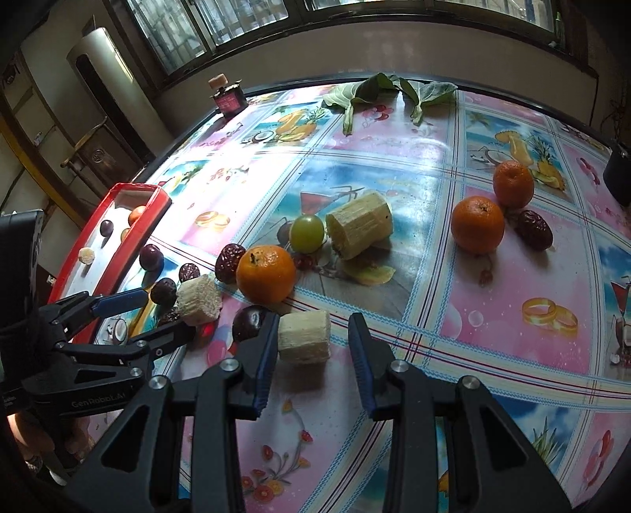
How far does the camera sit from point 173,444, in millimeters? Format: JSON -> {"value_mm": 48}
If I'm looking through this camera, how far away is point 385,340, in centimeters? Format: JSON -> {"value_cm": 12.2}
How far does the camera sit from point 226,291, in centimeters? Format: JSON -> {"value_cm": 17.0}
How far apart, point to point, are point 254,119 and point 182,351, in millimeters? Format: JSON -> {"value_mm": 356}
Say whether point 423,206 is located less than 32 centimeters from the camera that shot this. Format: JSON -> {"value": true}
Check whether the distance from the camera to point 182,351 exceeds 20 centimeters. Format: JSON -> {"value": false}
